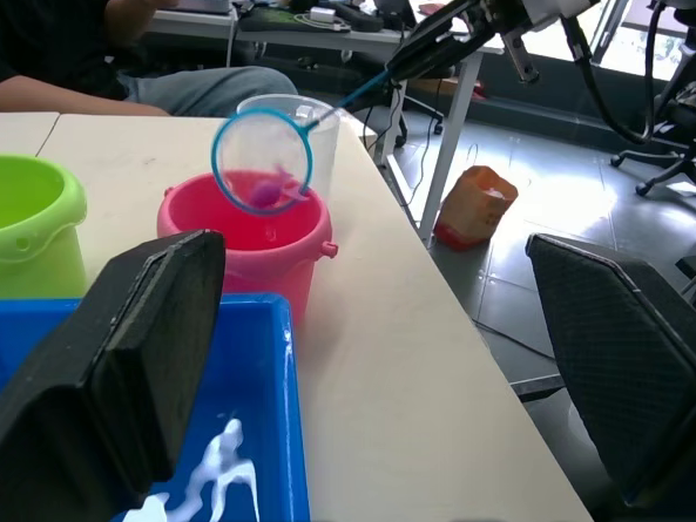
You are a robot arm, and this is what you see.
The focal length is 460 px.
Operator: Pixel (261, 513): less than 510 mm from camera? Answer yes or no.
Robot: yes
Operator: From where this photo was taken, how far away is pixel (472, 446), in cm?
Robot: about 29.8 cm
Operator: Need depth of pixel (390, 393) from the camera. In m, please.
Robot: about 0.328 m
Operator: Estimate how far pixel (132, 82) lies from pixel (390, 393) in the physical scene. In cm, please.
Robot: about 104.5 cm
